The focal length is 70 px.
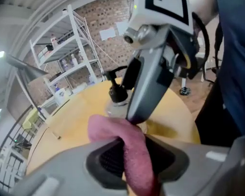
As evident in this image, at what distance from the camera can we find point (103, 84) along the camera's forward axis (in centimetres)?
64.9

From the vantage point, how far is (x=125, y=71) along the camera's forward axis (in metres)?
0.146

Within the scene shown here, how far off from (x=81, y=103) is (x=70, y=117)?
9.1cm

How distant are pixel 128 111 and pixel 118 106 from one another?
29 millimetres

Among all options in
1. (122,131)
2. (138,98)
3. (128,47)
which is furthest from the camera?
(128,47)

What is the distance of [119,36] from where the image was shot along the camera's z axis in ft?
3.883

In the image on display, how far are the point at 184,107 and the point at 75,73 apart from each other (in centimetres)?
196.6

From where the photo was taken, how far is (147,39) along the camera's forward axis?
8.2 centimetres

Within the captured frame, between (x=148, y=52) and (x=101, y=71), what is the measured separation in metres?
1.554

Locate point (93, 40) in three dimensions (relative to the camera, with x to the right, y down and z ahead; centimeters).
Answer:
(-61.4, -113.6, 119.8)

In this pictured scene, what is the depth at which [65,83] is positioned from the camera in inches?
64.08

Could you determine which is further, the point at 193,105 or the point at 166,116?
the point at 193,105

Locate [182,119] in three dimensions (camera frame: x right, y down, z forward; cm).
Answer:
(16.8, 6.1, 16.0)

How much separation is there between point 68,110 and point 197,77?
2.598 meters

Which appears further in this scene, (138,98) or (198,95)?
(198,95)

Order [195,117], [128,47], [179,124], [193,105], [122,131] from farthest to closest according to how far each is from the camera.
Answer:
[128,47], [193,105], [195,117], [179,124], [122,131]

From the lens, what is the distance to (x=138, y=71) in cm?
14.4

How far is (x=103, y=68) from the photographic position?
1.515 metres

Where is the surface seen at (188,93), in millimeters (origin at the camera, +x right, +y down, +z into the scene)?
(1239, -99, 1056)

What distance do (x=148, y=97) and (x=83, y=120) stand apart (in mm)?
335

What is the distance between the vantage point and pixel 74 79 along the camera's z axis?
1.600 meters

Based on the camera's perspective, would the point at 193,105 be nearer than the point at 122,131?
No

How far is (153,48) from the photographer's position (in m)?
0.073
